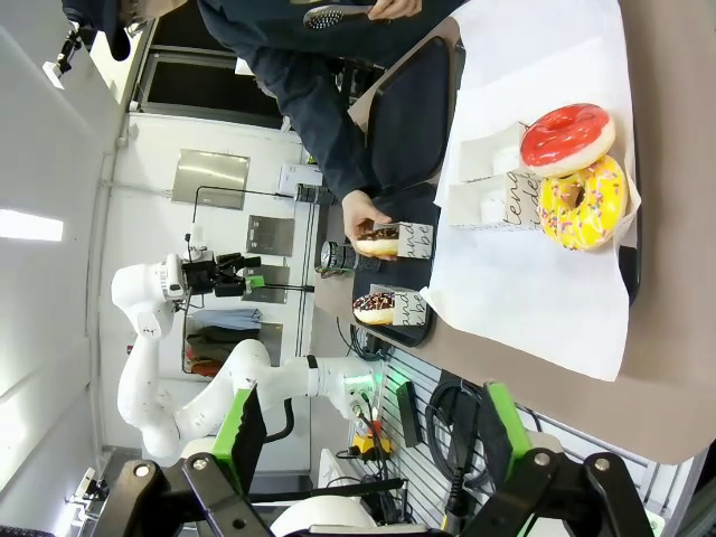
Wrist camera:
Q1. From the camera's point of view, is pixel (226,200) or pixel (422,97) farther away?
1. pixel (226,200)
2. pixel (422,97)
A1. 1

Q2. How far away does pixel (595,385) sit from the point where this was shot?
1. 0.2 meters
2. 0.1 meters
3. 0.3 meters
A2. 3

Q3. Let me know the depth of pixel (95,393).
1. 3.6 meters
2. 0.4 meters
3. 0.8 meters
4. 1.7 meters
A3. 1

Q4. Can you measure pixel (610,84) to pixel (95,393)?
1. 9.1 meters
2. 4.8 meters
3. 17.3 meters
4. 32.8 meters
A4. 2

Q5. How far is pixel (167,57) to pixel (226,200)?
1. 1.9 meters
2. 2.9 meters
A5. 1

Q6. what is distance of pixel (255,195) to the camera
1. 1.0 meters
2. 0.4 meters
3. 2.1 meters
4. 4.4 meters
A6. 4

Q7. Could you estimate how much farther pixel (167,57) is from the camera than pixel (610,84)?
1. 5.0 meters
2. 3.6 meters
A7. 2

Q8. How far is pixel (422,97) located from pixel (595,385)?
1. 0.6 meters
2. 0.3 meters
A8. 1

